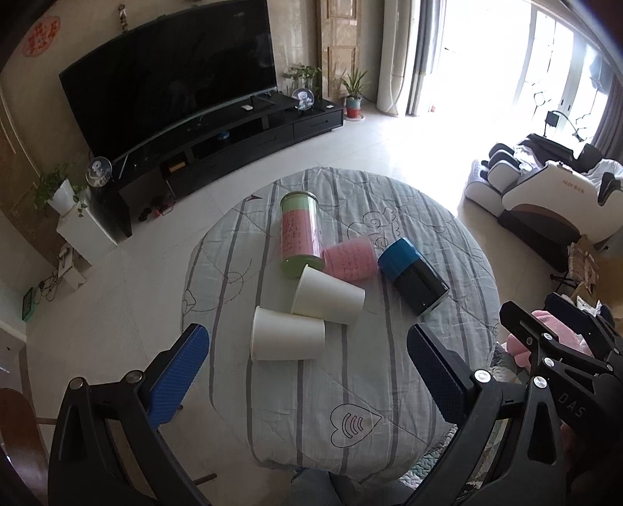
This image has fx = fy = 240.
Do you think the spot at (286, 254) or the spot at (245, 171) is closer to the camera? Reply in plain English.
Comparing the spot at (286, 254) with the spot at (245, 171), the nearer to the camera is the spot at (286, 254).
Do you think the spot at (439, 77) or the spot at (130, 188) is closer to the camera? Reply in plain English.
Comparing the spot at (439, 77) with the spot at (130, 188), the nearer to the camera is the spot at (130, 188).
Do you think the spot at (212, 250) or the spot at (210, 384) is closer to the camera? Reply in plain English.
Comparing the spot at (212, 250) with the spot at (210, 384), the nearer to the camera is the spot at (210, 384).
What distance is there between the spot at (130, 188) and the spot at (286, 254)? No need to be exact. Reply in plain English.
A straight line from the spot at (130, 188) to the spot at (286, 254) would be 74 in long.
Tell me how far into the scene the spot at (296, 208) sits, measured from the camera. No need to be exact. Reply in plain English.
From the viewpoint of this photo, the spot at (296, 208) is 15 in away.
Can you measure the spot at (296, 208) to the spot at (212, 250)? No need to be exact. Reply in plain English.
A string stretched from the spot at (296, 208) to the spot at (212, 250) would measure 7 in.
